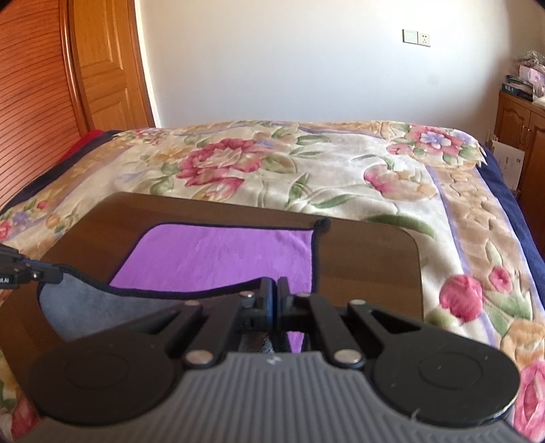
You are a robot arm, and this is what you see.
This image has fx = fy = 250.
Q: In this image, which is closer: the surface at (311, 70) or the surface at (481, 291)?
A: the surface at (481, 291)
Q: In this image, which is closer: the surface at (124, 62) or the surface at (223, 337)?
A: the surface at (223, 337)
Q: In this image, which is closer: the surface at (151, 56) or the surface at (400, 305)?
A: the surface at (400, 305)
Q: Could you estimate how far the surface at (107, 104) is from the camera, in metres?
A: 1.23m
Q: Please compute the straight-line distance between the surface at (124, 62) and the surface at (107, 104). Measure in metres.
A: 0.35m
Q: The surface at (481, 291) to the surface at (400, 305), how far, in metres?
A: 0.13m
